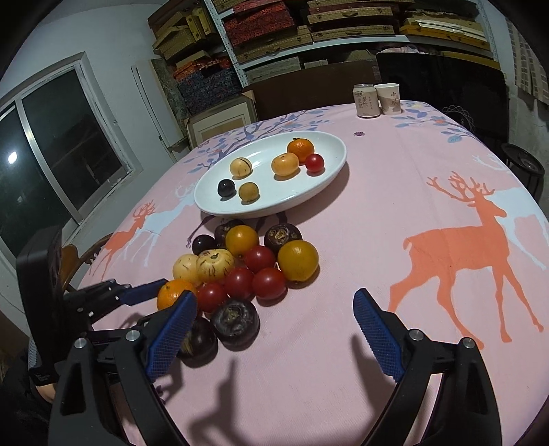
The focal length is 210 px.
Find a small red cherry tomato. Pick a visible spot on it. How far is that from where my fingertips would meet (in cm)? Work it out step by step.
Where the fingertips would meet: at (277, 292), depth ≈ 12.9 cm
Small red cherry tomato: at (260, 257), depth ≈ 19.9 cm
Forward = object depth - fingertip depth = 19.9 - 12.9 = 7.0 cm
Right of the fingertips ≈ -1.6 cm
Down from the fingertips ≈ -1.4 cm
Total distance = √(forward² + right² + down²) = √(7.0² + (-1.6)² + (-1.4)²) = 7.3 cm
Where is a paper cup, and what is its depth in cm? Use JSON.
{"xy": [387, 92], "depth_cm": 39.2}
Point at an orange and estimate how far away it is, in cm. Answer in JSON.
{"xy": [172, 290], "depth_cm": 18.5}
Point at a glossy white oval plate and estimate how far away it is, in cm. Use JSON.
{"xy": [334, 151], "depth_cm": 31.9}
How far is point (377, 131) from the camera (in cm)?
38.1
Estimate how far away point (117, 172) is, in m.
1.159
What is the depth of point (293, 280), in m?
0.185
